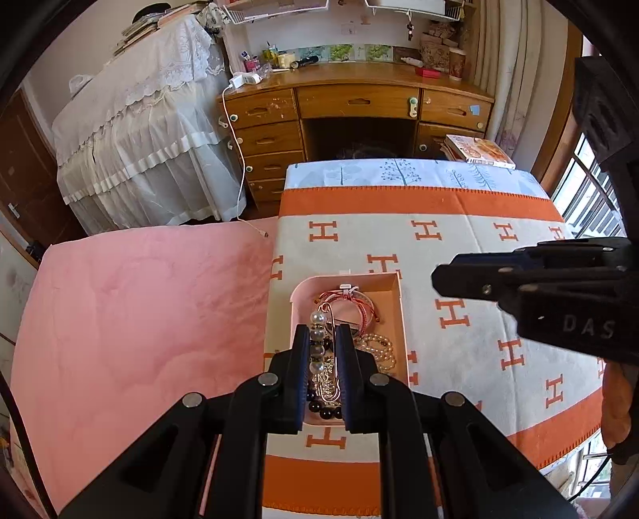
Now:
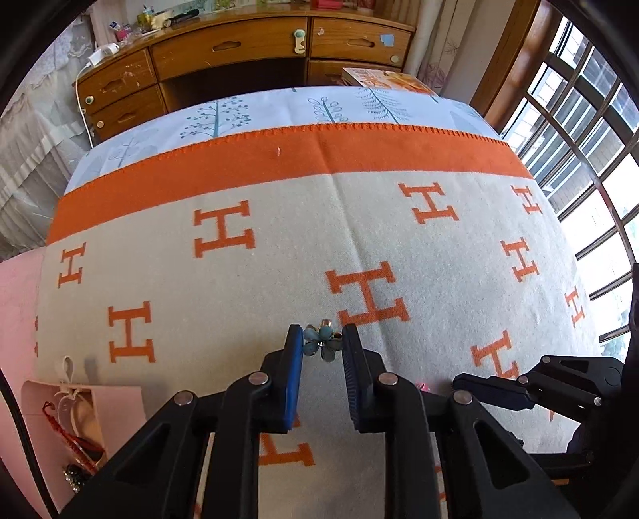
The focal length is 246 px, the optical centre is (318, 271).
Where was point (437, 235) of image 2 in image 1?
[509, 246]
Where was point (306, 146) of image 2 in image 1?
[452, 199]
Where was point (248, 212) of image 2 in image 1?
[436, 226]
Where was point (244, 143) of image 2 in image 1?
[423, 192]
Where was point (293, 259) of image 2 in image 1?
[457, 246]
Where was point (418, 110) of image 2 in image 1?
[500, 181]
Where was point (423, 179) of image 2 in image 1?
[503, 221]
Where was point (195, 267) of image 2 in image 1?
[418, 244]
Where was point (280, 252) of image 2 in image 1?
[452, 243]
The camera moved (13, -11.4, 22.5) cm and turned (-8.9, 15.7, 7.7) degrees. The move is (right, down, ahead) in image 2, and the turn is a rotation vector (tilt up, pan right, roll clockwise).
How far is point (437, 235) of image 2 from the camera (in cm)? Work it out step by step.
In image 1: (509, 246)
Lens distortion: too large to triangulate
Depth ≈ 18.2 cm
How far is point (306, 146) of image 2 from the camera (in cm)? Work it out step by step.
In image 1: (452, 199)
Lens distortion: too large to triangulate
Depth ≈ 21.1 cm
